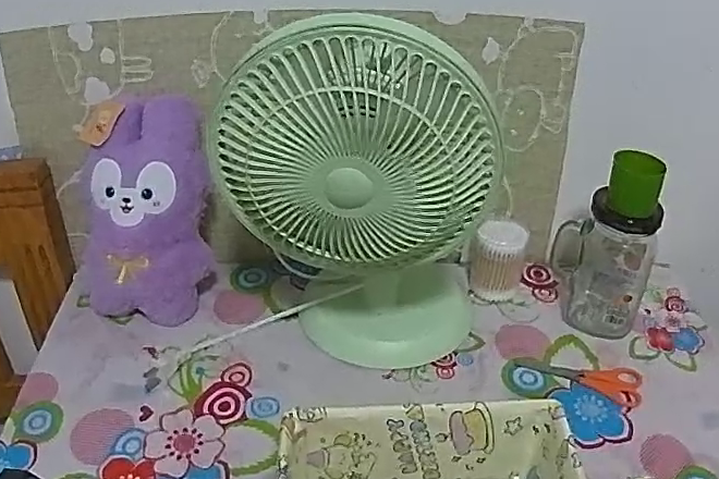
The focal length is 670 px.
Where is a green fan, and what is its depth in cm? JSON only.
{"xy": [356, 155], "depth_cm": 44.8}
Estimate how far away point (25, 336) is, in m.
0.823
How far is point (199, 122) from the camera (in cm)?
65.1
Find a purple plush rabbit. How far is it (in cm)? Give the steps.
Location: (144, 257)
Edge pixels: (140, 101), (151, 320)
Size in pixels = √((151 - 140)² + (320 - 101)²) = 219 px
Actual size ≈ 22.3 cm
Distance from the camera = focal length · actual size / size in pixels = 670 · 22.3 / 219 = 68.2 cm
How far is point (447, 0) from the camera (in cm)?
59.4
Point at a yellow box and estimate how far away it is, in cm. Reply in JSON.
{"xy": [416, 444], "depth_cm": 46.2}
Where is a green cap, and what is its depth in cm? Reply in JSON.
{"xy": [634, 184], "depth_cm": 55.4}
